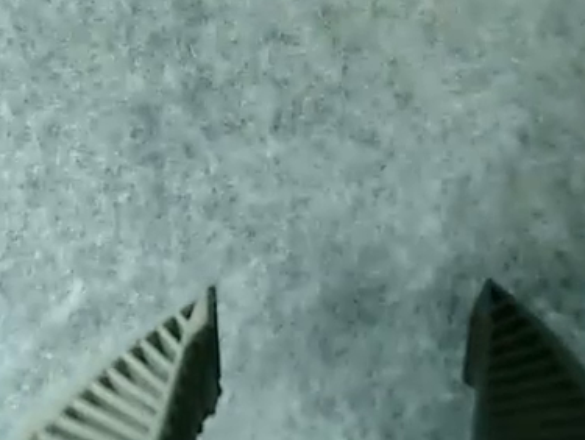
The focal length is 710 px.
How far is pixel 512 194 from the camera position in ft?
0.45

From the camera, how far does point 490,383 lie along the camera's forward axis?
4.03 inches

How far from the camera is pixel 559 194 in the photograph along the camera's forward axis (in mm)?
136

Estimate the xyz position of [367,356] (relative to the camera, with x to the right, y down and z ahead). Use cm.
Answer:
(1.5, 2.7, 14.1)

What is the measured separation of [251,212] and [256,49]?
0.04 meters

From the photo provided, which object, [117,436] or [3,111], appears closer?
[117,436]

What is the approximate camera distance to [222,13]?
0.15m

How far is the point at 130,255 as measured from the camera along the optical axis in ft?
0.50

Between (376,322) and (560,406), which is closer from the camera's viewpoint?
(560,406)

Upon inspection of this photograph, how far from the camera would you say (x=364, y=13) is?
0.14 meters

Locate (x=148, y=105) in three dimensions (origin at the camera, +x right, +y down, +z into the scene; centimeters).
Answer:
(-3.1, -2.5, 15.3)

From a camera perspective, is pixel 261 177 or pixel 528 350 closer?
pixel 528 350

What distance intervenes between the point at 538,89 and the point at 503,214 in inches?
0.99

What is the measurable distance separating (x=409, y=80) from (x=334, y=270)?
4.1 cm

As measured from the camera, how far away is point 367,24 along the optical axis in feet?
0.47

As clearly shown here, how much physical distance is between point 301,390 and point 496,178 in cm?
5.7

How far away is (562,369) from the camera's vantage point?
0.10 metres

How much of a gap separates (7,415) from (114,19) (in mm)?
91

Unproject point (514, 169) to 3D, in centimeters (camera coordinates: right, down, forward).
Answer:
(4.3, -1.0, 13.8)

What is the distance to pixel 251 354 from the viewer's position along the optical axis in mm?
145
